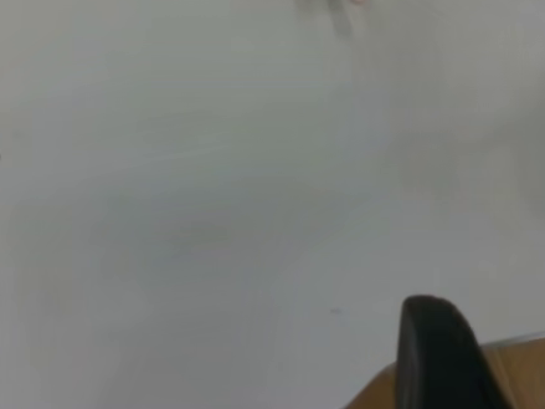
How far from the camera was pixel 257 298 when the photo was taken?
1.595 ft

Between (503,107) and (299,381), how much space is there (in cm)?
24.5

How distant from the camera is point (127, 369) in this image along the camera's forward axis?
46.5 cm

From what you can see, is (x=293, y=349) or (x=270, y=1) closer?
(x=293, y=349)

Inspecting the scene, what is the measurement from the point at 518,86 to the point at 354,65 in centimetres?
11.8

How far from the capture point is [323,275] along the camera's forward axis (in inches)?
19.47

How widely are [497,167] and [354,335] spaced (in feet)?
0.516

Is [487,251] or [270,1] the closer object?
[487,251]

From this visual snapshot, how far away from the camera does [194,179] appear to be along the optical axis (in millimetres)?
519

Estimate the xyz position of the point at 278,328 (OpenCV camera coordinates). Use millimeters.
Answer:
(4, 78, 479)

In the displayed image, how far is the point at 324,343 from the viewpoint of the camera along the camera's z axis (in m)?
0.477

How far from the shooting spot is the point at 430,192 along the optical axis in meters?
0.522

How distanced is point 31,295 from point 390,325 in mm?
227

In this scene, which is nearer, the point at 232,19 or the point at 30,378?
the point at 30,378

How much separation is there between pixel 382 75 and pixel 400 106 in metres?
0.029

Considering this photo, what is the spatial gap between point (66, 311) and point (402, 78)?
28.7 cm

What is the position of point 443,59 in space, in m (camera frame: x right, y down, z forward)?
(0.126, -0.108, 0.566)

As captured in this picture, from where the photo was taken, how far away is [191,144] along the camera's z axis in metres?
0.529

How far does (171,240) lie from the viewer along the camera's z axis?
500 millimetres

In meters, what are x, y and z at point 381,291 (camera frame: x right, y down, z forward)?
(0.069, 0.055, 0.491)

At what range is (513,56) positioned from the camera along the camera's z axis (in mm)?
569
